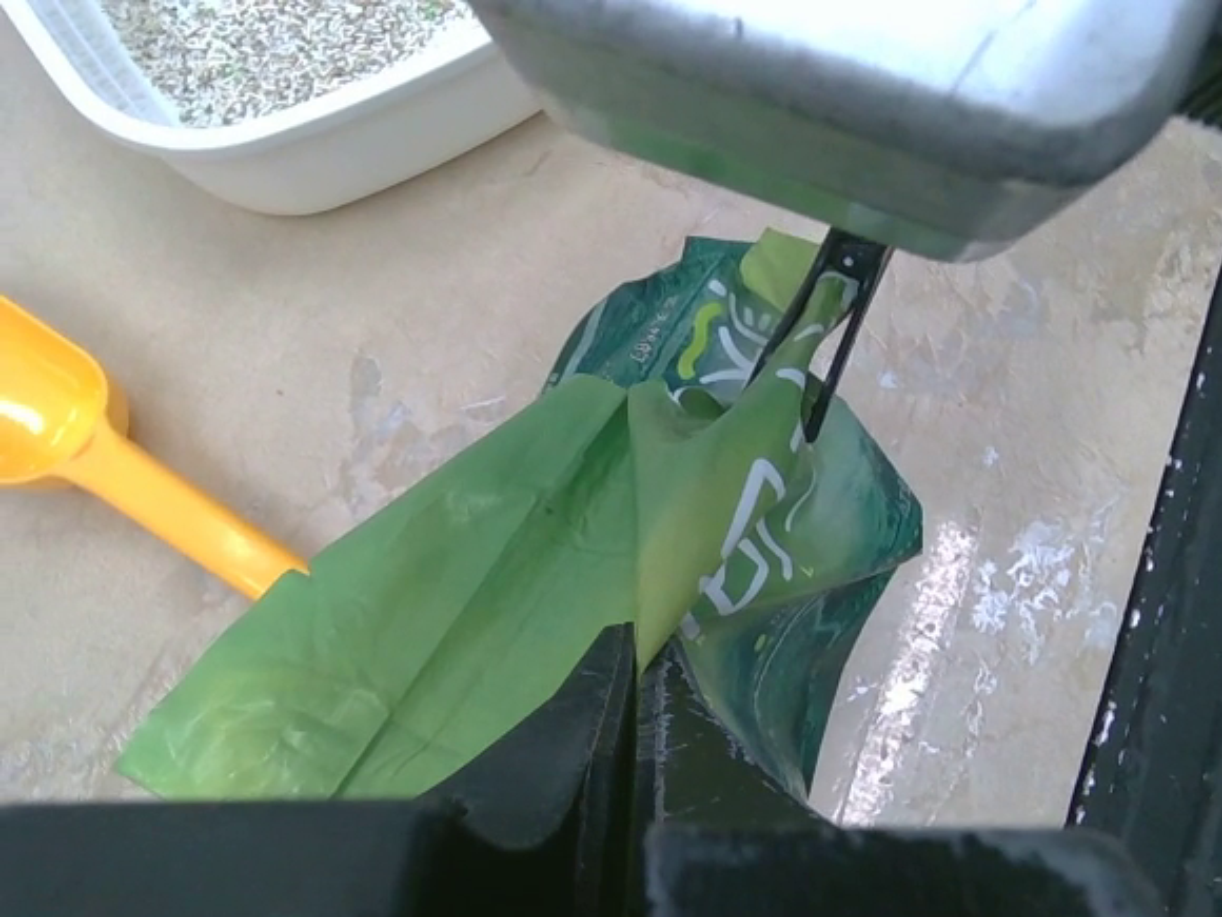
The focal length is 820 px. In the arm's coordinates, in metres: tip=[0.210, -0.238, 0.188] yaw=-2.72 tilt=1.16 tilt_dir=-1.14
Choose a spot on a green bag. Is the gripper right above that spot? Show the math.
Green bag: pixel (658, 496)
Spot straight below the gripper: (671, 720)
Offset right in the image ≈ 0.003 m
Offset up in the image ≈ 0.026 m
Image right, in the arm's axes = (cos(yaw), sin(yaw)) = (cos(-2.72), sin(-2.72)) = (-0.912, -0.409)
Image up, in the arm's axes = (-sin(yaw), cos(yaw)) = (0.409, -0.912)
Move = offset right × image right + offset up × image up = 0.003 × (-0.912, -0.409) + 0.026 × (0.409, -0.912) = (0.008, -0.025) m
Target = tip + move = (0.210, -0.238) + (0.008, -0.025) = (0.218, -0.263) m
Distance to move = √(0.008² + (-0.025)²) = 0.026 m
Lined up (within 0.02 m)? 0.026 ≥ 0.02, so no
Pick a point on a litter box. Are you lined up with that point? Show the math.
Litter box: pixel (325, 152)
Spot straight below the gripper: (671, 720)
Offset right in the image ≈ -0.135 m
Offset up in the image ≈ 0.211 m
Image right, in the arm's axes = (cos(yaw), sin(yaw)) = (cos(-2.72), sin(-2.72)) = (-0.912, -0.409)
Image up, in the arm's axes = (-sin(yaw), cos(yaw)) = (0.409, -0.912)
Move = offset right × image right + offset up × image up = -0.135 × (-0.912, -0.409) + 0.211 × (0.409, -0.912) = (0.209, -0.137) m
Target = tip + move = (0.210, -0.238) + (0.209, -0.137) = (0.419, -0.375) m
Distance to move = √(0.209² + (-0.137)²) = 0.250 m
Lined up (within 0.02 m)? 0.250 ≥ 0.02, so no
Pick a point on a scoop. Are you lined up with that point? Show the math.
Scoop: pixel (64, 412)
Spot straight below the gripper: (671, 720)
Offset right in the image ≈ -0.228 m
Offset up in the image ≈ 0.109 m
Image right, in the arm's axes = (cos(yaw), sin(yaw)) = (cos(-2.72), sin(-2.72)) = (-0.912, -0.409)
Image up, in the arm's axes = (-sin(yaw), cos(yaw)) = (0.409, -0.912)
Move = offset right × image right + offset up × image up = -0.228 × (-0.912, -0.409) + 0.109 × (0.409, -0.912) = (0.253, -0.006) m
Target = tip + move = (0.210, -0.238) + (0.253, -0.006) = (0.463, -0.244) m
Distance to move = √(0.253² + (-0.006)²) = 0.253 m
Lined up (within 0.02 m)? 0.253 ≥ 0.02, so no
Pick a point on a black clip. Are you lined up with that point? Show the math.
Black clip: pixel (845, 254)
Spot straight below the gripper: (671, 720)
Offset right in the image ≈ 0.044 m
Offset up in the image ≈ 0.094 m
Image right, in the arm's axes = (cos(yaw), sin(yaw)) = (cos(-2.72), sin(-2.72)) = (-0.912, -0.409)
Image up, in the arm's axes = (-sin(yaw), cos(yaw)) = (0.409, -0.912)
Move = offset right × image right + offset up × image up = 0.044 × (-0.912, -0.409) + 0.094 × (0.409, -0.912) = (-0.002, -0.104) m
Target = tip + move = (0.210, -0.238) + (-0.002, -0.104) = (0.208, -0.342) m
Distance to move = √((-0.002)² + (-0.104)²) = 0.104 m
Lined up (within 0.02 m)? 0.104 ≥ 0.02, so no
